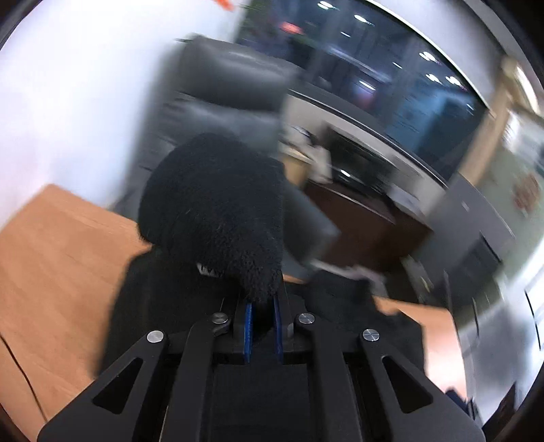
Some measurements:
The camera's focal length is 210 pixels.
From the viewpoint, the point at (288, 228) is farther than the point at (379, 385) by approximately 34.3 inches.
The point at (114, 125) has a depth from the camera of 21.5 inches.
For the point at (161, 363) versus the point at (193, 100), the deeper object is the point at (193, 100).
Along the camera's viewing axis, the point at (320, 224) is 31.9 inches out.
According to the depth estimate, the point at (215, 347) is 2.5 inches from the camera.
